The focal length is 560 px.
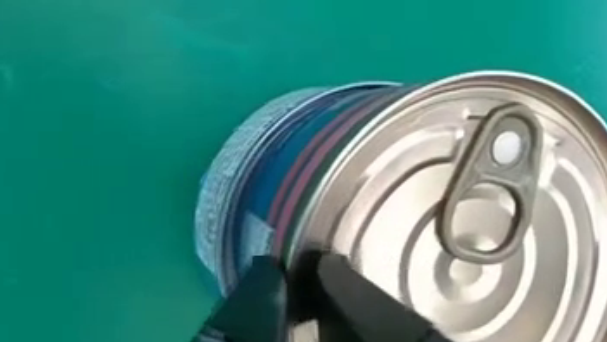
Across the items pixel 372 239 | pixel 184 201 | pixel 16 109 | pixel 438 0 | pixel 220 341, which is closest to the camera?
pixel 220 341

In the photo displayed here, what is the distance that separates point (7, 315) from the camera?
14.5cm

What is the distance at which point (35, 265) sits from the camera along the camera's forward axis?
146 millimetres

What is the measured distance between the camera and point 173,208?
0.522ft

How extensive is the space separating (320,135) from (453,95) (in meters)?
0.028

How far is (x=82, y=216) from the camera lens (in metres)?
0.149

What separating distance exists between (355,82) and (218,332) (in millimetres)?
117

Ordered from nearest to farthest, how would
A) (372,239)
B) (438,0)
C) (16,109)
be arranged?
1. (372,239)
2. (16,109)
3. (438,0)

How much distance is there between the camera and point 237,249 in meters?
0.129

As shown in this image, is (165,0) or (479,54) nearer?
(165,0)

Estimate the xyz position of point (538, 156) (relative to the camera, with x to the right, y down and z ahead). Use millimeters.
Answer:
(50, -3, 128)

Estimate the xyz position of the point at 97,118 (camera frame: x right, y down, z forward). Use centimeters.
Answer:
(-5.5, -1.4, 14.7)

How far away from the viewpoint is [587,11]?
0.207 m

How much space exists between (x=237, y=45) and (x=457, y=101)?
6.7cm

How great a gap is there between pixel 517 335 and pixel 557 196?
33 millimetres

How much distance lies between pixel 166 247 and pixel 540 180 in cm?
9.8

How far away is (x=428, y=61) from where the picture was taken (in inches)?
7.28

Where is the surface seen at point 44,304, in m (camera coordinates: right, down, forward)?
(-0.072, 0.037, 0.148)

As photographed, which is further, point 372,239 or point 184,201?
point 184,201

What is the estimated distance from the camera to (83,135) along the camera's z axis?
0.146 meters

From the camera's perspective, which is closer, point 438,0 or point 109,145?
point 109,145

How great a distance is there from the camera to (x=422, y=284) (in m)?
0.125

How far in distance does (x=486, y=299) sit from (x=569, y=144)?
0.039 meters
